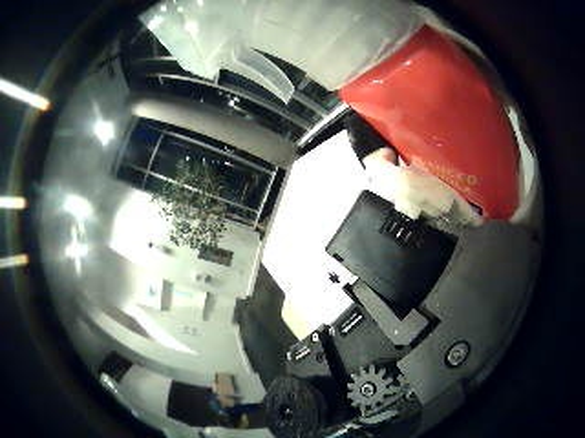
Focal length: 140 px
viewer distance to the surface at column 233, row 311:
296 cm
the surface at column 245, row 139 vs the surface at column 247, row 289 nearer camera:
the surface at column 245, row 139
3D distance between the surface at column 220, row 123 and the surface at column 324, row 198:
225 cm
greater camera distance (the surface at column 220, row 123, the surface at column 176, row 146):
the surface at column 176, row 146
